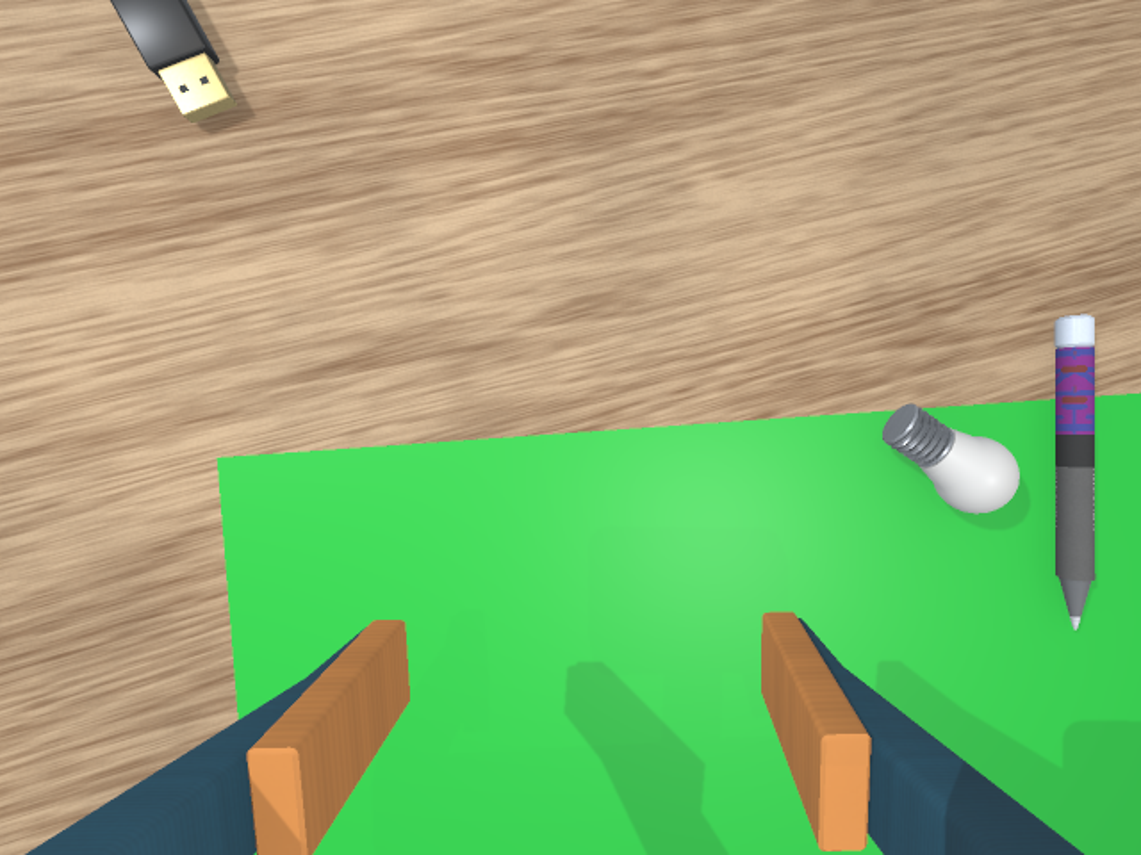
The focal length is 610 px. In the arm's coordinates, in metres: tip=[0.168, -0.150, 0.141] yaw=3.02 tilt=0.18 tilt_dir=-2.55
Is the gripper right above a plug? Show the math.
Plug: at (177, 54)
Spot straight below the gripper: (574, 582)
Offset right in the image ~ -0.095 m
Offset up in the image ~ 0.136 m
Image right, in the arm's axes = (cos(yaw), sin(yaw)) = (cos(3.02), sin(3.02)) = (-0.993, 0.121)
Image up, in the arm's axes = (-sin(yaw), cos(yaw)) = (-0.121, -0.993)
Move = offset right * image right + offset up * image up = -0.095 * (-0.993, 0.121) + 0.136 * (-0.121, -0.993) = (0.078, -0.147) m
Target = tip + move = (0.168, -0.150) + (0.078, -0.147) = (0.246, -0.297) m
Distance to move = sqrt(0.078**2 + (-0.147)**2) = 0.166 m
Lined up (within 0.02 m)? 0.166 >= 0.02, so no
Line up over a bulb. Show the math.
Bulb: at (954, 460)
Spot straight below the gripper: (574, 582)
Offset right in the image ~ 0.105 m
Offset up in the image ~ 0.033 m
Image right, in the arm's axes = (cos(yaw), sin(yaw)) = (cos(3.02), sin(3.02)) = (-0.993, 0.121)
Image up, in the arm's axes = (-sin(yaw), cos(yaw)) = (-0.121, -0.993)
Move = offset right * image right + offset up * image up = 0.105 * (-0.993, 0.121) + 0.033 * (-0.121, -0.993) = (-0.108, -0.020) m
Target = tip + move = (0.168, -0.150) + (-0.108, -0.020) = (0.060, -0.170) m
Distance to move = sqrt((-0.108)**2 + (-0.020)**2) = 0.110 m
Lined up already (within 0.02 m)? 0.110 >= 0.02, so no
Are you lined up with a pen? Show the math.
Pen: at (1075, 460)
Spot straight below the gripper: (574, 582)
Offset right in the image ~ 0.152 m
Offset up in the image ~ 0.032 m
Image right, in the arm's axes = (cos(yaw), sin(yaw)) = (cos(3.02), sin(3.02)) = (-0.993, 0.121)
Image up, in the arm's axes = (-sin(yaw), cos(yaw)) = (-0.121, -0.993)
Move = offset right * image right + offset up * image up = 0.152 * (-0.993, 0.121) + 0.032 * (-0.121, -0.993) = (-0.155, -0.013) m
Target = tip + move = (0.168, -0.150) + (-0.155, -0.013) = (0.013, -0.163) m
Distance to move = sqrt((-0.155)**2 + (-0.013)**2) = 0.156 m
Lined up (within 0.02 m)? 0.156 >= 0.02, so no
